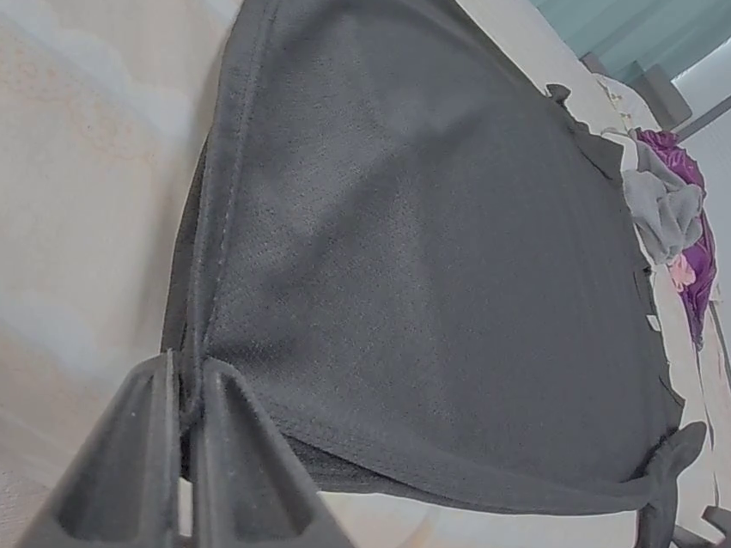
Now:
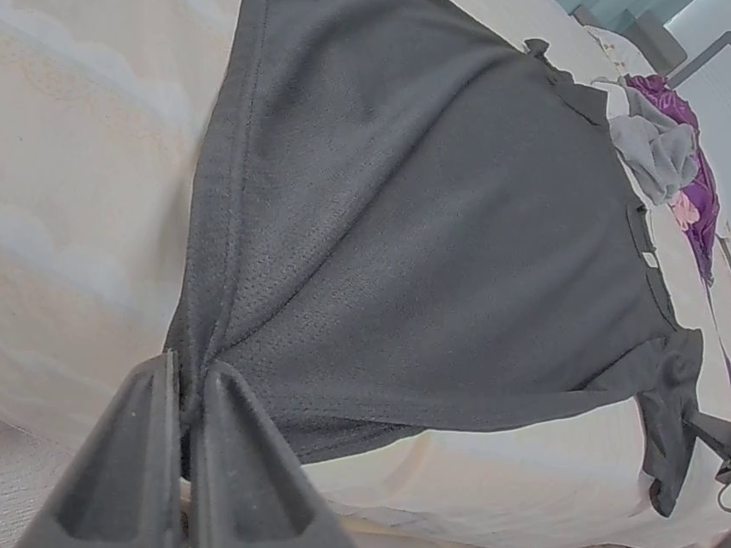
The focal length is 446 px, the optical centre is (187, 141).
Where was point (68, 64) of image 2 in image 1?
[48, 55]
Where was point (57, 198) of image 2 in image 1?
[12, 227]
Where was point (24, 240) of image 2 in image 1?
out of view
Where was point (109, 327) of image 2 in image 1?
[66, 394]
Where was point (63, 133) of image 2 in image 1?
[31, 142]
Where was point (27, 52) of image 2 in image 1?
out of view
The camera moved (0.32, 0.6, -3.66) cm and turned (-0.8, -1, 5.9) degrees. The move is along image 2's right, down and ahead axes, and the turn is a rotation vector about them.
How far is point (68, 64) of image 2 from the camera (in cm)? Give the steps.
Same point in image 1: (48, 55)
Lens distortion: small
With the camera's turn undone = (48, 55) rotated by (0.8, 1, -5.9) degrees = (48, 63)
Disparity in x = 48 - 68 = -20 px
Pixels from centre = 48 - 187 = -139 px
Depth = (focal length × move right - pixels from centre × move ahead) / disparity = (446 × 0.32 - (-139) × (-3.66)) / (-20) = (142.72 - 508.74) / (-20) = -366.02 / (-20) = 18.3 cm
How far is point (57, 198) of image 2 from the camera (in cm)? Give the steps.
Same point in image 1: (12, 227)
Lens distortion: too large to triangulate
Depth by eye ≈ 15.0 cm
